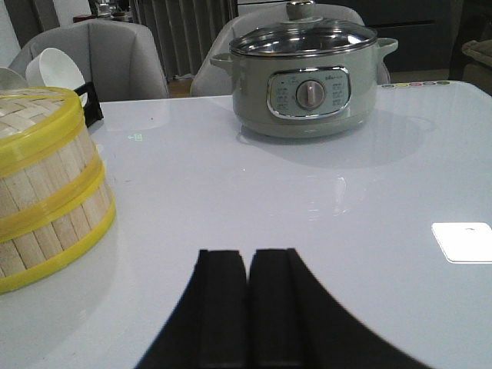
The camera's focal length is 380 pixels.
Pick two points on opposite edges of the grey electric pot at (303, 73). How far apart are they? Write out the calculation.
Real span ≈ 18.5 cm
Edges: (297, 19), (321, 136)
Span in pixels = √((321 − 297)² + (136 − 19)²) = 119 px
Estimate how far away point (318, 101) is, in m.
0.540
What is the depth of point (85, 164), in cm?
40.7
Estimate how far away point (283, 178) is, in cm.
50.6
